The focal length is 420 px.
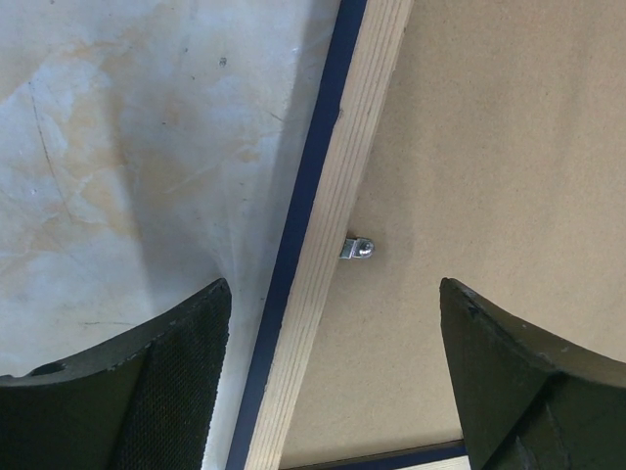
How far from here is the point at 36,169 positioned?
0.120 metres

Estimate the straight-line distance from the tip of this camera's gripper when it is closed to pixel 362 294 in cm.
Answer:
3.0

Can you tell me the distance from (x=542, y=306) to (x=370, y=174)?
14.2cm

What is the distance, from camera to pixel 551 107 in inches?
6.88

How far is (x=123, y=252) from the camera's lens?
136 mm

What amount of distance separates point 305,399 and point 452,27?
160 millimetres

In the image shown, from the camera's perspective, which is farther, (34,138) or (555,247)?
(555,247)

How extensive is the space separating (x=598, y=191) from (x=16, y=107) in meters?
0.243

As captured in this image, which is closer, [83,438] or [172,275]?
[83,438]

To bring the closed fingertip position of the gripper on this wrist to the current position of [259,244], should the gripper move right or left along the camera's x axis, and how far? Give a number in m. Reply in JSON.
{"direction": "left", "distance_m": 0.027}

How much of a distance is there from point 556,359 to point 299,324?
100 millimetres

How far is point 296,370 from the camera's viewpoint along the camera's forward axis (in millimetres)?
170

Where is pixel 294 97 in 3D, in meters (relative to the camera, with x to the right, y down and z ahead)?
(-0.006, -0.045, 0.139)

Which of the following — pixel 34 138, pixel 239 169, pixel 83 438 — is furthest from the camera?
pixel 239 169

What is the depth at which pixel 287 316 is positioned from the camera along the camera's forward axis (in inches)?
6.22

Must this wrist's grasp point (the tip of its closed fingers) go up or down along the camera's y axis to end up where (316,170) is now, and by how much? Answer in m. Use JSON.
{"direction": "up", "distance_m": 0.041}

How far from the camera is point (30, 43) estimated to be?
109mm

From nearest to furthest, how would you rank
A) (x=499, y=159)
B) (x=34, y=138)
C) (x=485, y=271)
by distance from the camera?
(x=34, y=138), (x=499, y=159), (x=485, y=271)

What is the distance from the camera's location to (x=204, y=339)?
12.0 cm

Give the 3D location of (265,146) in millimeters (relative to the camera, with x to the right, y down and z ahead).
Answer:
(-15, -29, 141)

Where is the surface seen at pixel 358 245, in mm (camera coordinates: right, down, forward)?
(18, 4, 165)

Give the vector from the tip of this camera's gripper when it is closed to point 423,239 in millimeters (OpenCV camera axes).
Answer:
(38, -17, 27)

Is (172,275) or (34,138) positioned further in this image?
(172,275)

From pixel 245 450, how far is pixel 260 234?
0.304 ft

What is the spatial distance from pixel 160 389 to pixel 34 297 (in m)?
0.067

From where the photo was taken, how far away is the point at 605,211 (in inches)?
8.50

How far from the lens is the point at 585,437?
2.38 inches
